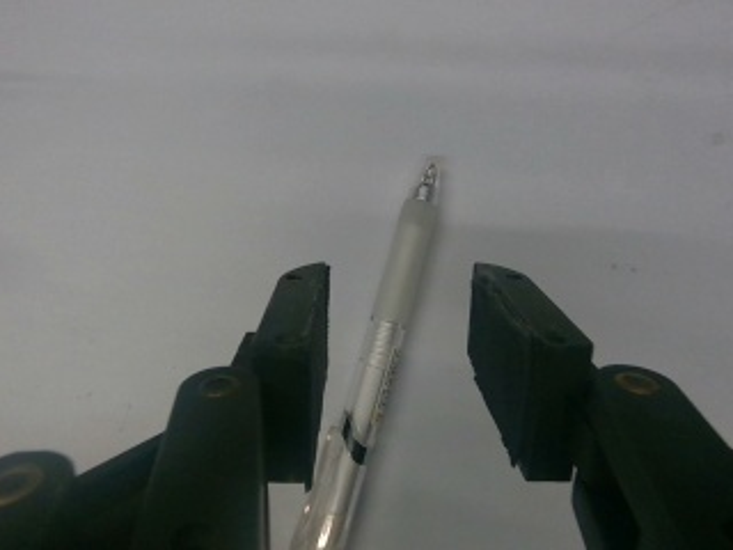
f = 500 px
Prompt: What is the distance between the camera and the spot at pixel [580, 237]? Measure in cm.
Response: 15.3 centimeters

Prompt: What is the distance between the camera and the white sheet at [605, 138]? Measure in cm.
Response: 15.6 centimeters

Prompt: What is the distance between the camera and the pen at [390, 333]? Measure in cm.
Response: 14.8 centimeters

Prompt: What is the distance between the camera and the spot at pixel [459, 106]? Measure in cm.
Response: 16.3 centimeters

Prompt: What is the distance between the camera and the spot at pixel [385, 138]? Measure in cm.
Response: 16.5 centimeters

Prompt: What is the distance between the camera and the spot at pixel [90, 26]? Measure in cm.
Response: 18.8 centimeters

